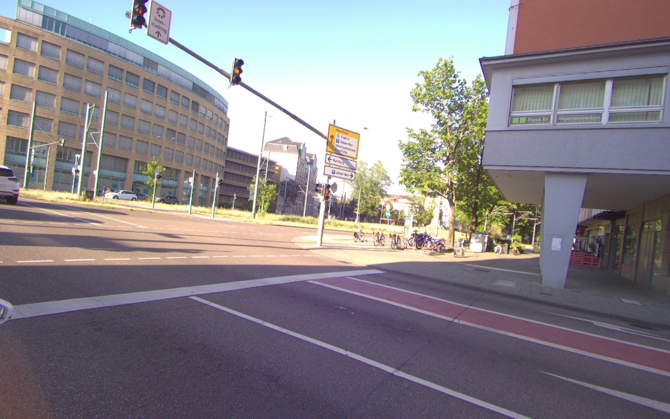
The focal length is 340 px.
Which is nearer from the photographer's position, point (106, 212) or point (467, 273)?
point (467, 273)

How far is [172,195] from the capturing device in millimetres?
69244

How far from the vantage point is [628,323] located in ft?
28.9

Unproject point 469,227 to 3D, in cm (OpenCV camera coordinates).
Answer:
(1401, 84, 3634)

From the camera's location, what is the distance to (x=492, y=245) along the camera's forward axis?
34589 mm

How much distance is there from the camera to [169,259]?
8236 millimetres

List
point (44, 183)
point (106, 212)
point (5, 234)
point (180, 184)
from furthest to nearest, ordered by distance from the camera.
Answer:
1. point (180, 184)
2. point (44, 183)
3. point (106, 212)
4. point (5, 234)

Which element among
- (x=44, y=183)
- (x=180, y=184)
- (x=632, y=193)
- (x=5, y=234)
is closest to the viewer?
(x=5, y=234)

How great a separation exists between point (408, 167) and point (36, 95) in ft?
182

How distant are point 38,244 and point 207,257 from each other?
3649 millimetres

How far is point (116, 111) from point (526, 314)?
67.1 m

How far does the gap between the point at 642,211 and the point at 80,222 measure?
25685mm

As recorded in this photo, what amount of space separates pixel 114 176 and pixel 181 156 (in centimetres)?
1394

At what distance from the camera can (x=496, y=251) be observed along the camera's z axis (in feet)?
112

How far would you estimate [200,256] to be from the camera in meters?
9.38

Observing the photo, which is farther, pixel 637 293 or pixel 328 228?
pixel 328 228

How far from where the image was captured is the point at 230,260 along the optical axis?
31.1 feet

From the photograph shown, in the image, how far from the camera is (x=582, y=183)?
39.9ft

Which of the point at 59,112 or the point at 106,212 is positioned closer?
the point at 106,212

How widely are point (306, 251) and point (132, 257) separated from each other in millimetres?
8166

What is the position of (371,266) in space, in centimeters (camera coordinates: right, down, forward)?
(129, 171, 1293)

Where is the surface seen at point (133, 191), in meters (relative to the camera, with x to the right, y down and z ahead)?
(-36.38, -4.81, 61.80)

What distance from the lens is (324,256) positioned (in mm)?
14201
